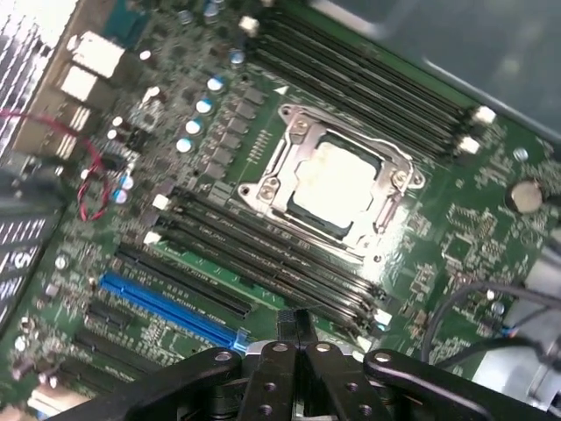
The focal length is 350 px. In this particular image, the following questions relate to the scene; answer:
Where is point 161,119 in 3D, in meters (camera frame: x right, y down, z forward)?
(-0.073, -0.059, 0.214)

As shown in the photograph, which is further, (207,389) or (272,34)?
(272,34)

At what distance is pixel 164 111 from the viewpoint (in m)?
0.213

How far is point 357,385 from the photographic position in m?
0.083

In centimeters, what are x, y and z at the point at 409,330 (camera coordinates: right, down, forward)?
(8.5, 7.5, 22.4)

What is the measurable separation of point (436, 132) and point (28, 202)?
0.794 feet

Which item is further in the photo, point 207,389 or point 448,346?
point 448,346

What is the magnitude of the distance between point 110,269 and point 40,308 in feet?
0.167

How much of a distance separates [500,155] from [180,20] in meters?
0.220

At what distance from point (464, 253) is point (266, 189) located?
13.4cm

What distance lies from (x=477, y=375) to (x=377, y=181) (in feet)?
0.523

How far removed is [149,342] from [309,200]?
136 mm

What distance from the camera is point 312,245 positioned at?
0.718ft

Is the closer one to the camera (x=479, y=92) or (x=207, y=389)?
(x=207, y=389)

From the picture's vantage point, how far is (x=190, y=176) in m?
0.215

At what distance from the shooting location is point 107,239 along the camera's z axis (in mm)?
216

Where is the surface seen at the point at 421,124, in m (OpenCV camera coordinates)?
(0.088, -0.056, 0.214)

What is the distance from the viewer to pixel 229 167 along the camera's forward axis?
0.215 m

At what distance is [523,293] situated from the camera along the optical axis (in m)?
0.189

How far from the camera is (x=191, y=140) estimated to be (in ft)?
0.692

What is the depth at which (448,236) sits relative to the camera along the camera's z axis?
221mm
